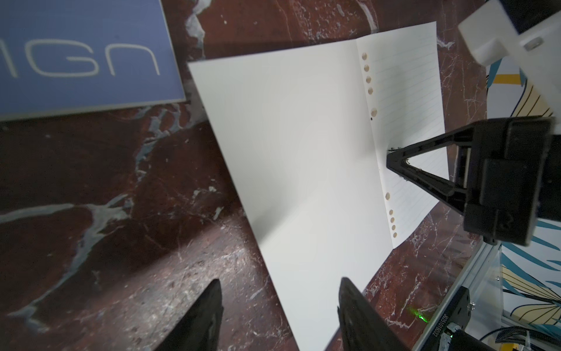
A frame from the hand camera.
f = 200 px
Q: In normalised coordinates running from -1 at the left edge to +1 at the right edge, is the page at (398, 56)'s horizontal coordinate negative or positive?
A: positive
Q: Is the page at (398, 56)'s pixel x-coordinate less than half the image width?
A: no
